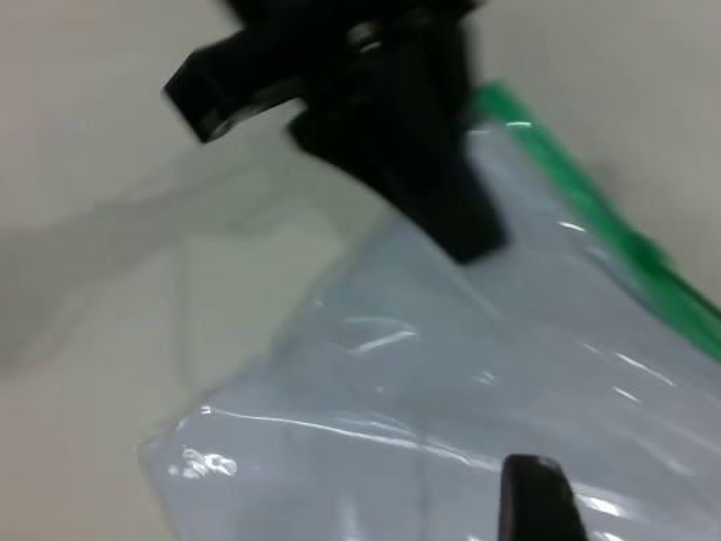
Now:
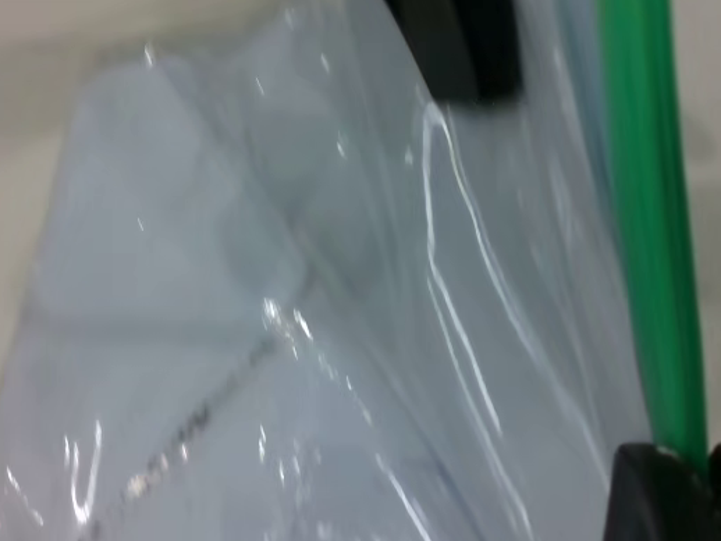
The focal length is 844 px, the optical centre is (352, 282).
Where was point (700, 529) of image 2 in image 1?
on the gripper
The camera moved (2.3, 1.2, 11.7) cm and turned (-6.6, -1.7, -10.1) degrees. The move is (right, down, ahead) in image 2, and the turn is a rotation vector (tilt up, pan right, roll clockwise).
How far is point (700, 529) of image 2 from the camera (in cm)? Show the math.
Same point in image 1: it moves with the camera, so can't triangulate
Estimated depth ≈ 10.0 cm
